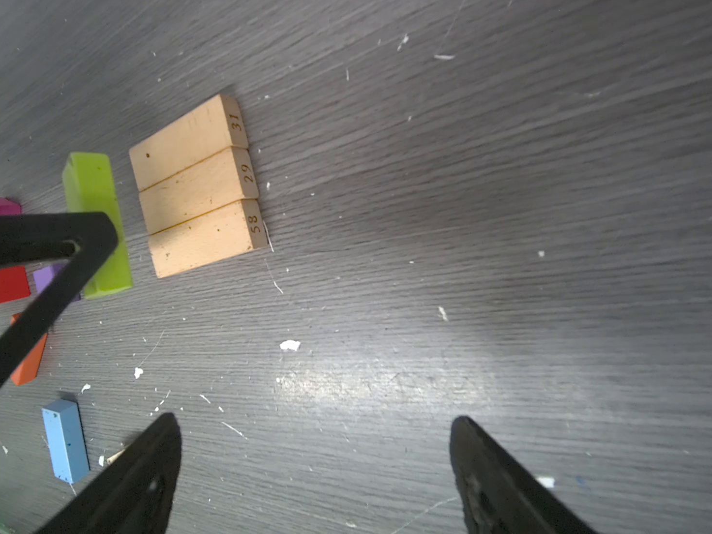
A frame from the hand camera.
Planning a pinch grasp on the blue block @ (61, 414): how wide is it?
Answer: 30 mm
Please determine how far apart the blue block @ (61, 414) and the lime green rectangular block @ (87, 172) are.
Answer: 232 mm
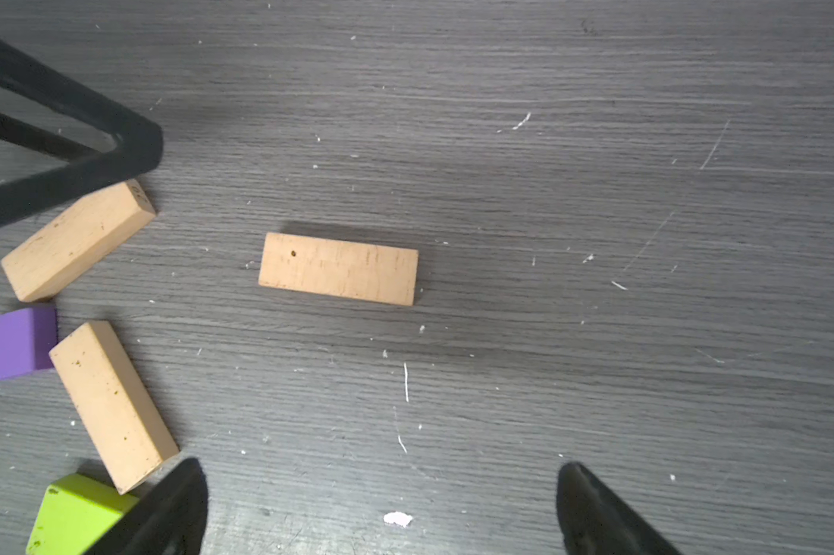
Please determine how far apart the pale tan plank @ (135, 444) and the purple cube @ (16, 335) are.
Answer: 82 mm
